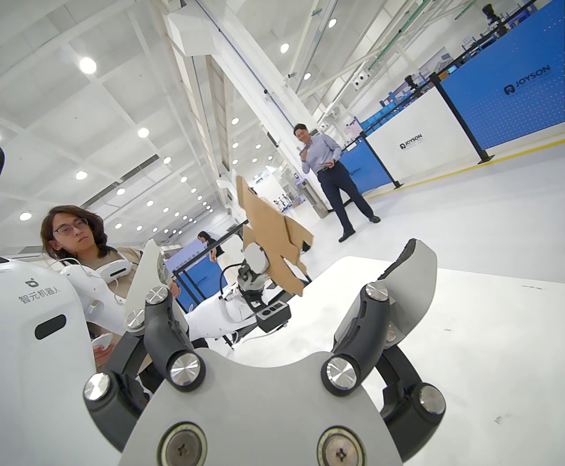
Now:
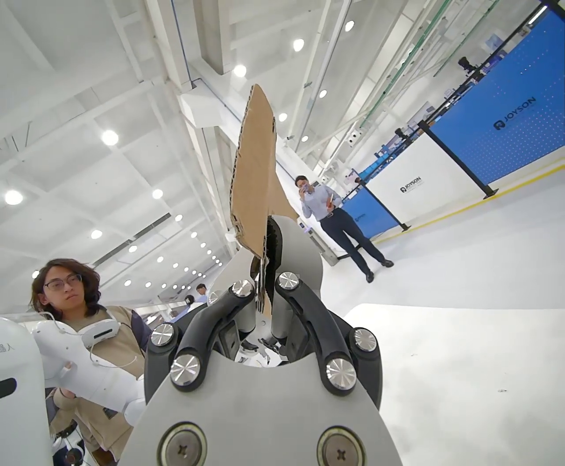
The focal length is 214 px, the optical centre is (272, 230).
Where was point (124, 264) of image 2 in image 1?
[113, 207]
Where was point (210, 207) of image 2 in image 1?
[200, 149]
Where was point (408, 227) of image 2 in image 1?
[400, 184]
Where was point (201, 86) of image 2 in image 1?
[192, 4]
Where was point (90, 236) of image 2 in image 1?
[74, 177]
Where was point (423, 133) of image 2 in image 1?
[433, 87]
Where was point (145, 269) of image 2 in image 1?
[135, 213]
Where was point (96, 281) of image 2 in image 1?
[100, 224]
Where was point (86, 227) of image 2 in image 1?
[70, 167]
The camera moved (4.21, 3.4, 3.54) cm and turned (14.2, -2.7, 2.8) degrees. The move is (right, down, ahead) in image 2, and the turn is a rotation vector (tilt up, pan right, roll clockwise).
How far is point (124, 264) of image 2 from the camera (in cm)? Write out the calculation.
Same point in image 1: (113, 207)
Lens distortion: small
With the camera's turn undone = (113, 207) rotated by (-14.2, 2.7, -2.8) degrees = (127, 268)
Disparity in y = 268 − 264 = 4 px, too small to triangulate
Depth by eye ≈ 460.0 cm
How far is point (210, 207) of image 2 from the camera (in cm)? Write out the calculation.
Same point in image 1: (200, 149)
Lens distortion: small
With the camera's turn undone = (200, 149) rotated by (-14.2, 2.7, -2.8) degrees = (212, 209)
Disparity in x = 212 − 210 = 2 px, too small to triangulate
Depth by eye ≈ 547.9 cm
